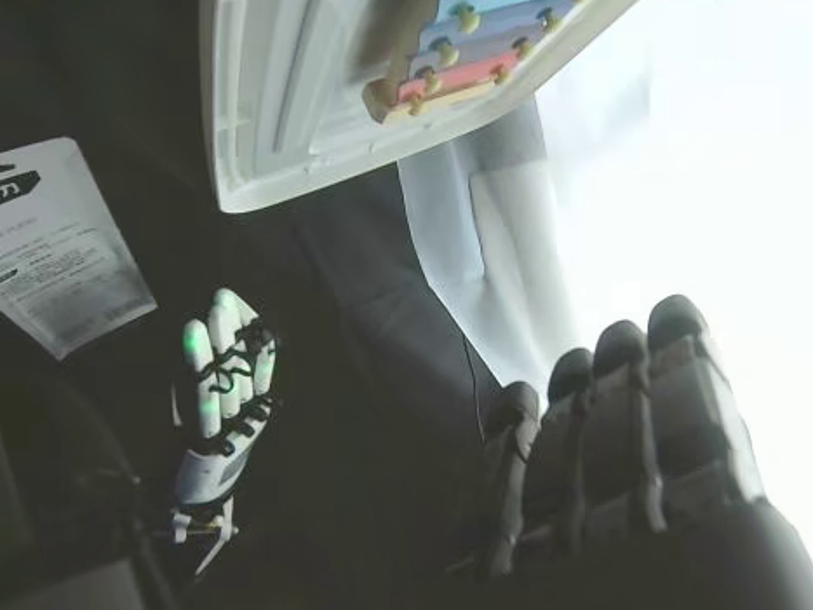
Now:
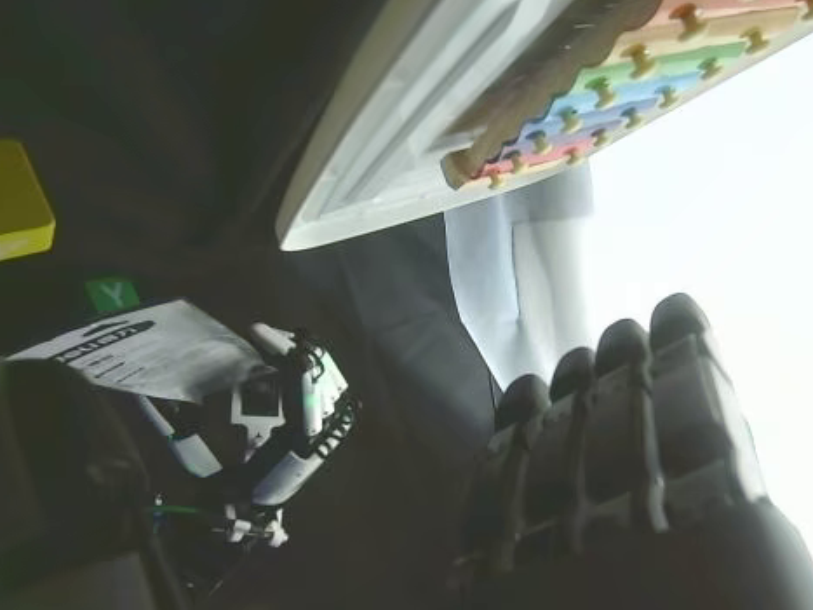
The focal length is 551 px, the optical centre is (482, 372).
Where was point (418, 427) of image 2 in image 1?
[401, 399]
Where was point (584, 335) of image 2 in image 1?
[553, 287]
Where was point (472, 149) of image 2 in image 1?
[389, 74]
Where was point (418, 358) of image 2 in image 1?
[395, 329]
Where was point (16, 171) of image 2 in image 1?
out of view
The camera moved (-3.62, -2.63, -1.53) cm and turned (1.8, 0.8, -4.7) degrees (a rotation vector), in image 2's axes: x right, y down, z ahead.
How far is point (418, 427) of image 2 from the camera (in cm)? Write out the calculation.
Same point in image 1: (401, 399)
Lens distortion: small
Without the rotation = (401, 399) rotated by (-1.8, -0.8, 4.7) degrees = (390, 409)
Shift in x = 390 - 418 = -28 px
Pixels from centre = 390 - 482 = -92 px
Depth = (focal length * move right - pixels from centre * move ahead) / shift = (551 * (-3.62) - (-92) * (-1.53)) / (-28) = (-1994.62 - 140.76) / (-28) = -2135.38 / (-28) = 76.3 cm
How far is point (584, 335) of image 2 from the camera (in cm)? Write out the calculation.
Same point in image 1: (553, 287)
Lens distortion: small
Without the rotation = (553, 287) rotated by (-1.8, -0.8, 4.7) degrees = (551, 310)
Shift in x = 551 - 584 = -33 px
Pixels from centre = 551 - 482 = 69 px
Depth = (focal length * move right - pixels from centre * move ahead) / shift = (551 * (-3.62) - 69 * (-1.53)) / (-33) = (-1994.62 - (-105.57)) / (-33) = -1889.05 / (-33) = 57.2 cm
